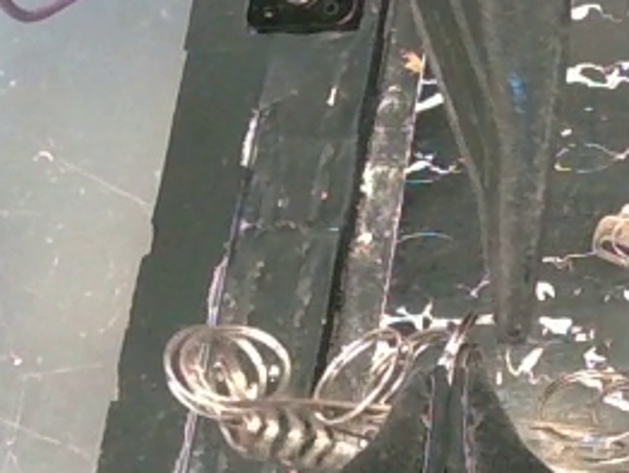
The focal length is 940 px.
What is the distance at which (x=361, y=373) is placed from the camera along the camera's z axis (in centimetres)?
46.1

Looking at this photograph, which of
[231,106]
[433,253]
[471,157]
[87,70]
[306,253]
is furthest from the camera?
[87,70]

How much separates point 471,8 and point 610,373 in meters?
0.260

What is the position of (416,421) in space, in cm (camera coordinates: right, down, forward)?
(1.3, 2.3, 11.5)

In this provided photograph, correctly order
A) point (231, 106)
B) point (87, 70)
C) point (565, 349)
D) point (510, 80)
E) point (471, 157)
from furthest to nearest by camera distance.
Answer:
1. point (87, 70)
2. point (231, 106)
3. point (565, 349)
4. point (471, 157)
5. point (510, 80)

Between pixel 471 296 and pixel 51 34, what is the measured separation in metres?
0.344

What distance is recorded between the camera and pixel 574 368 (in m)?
0.405

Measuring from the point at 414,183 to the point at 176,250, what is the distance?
0.142 meters

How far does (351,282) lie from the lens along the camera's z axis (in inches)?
18.77

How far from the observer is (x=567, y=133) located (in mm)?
440

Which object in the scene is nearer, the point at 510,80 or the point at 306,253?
the point at 510,80

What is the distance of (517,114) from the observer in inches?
5.73

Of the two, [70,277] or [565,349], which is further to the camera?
[70,277]

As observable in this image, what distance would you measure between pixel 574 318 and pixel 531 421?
0.050 m

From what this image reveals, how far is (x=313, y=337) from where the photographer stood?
0.478 meters

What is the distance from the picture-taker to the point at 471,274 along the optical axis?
1.454ft

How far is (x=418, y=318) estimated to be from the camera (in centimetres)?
45.0

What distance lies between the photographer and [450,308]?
0.443 metres

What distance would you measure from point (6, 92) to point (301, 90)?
0.219 metres

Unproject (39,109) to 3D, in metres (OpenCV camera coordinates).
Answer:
(-0.167, -0.078, 0.617)

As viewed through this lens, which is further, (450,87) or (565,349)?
(565,349)

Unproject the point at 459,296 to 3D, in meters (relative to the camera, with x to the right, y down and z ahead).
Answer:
(0.069, 0.029, 0.443)

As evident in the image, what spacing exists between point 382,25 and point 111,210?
189mm
